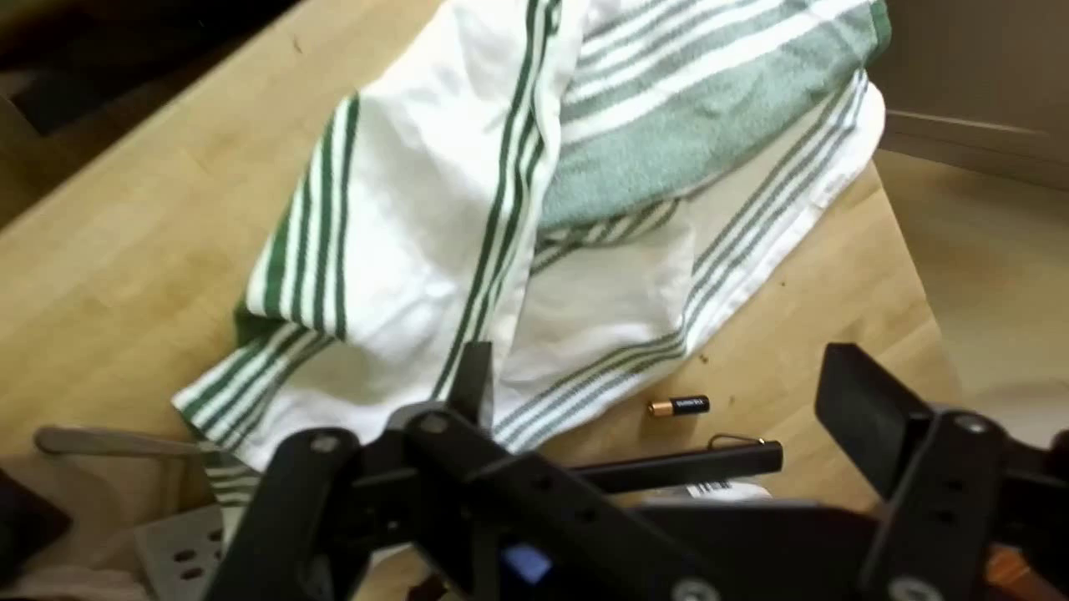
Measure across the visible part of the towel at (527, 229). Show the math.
Actual size ≈ 26.9 cm
Edges: (380, 76), (666, 374)
Size in pixels = sqrt((666 - 380)^2 + (374 - 76)^2) = 413 px
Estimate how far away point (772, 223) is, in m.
0.437
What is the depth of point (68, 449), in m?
0.378
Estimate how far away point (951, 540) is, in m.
0.080
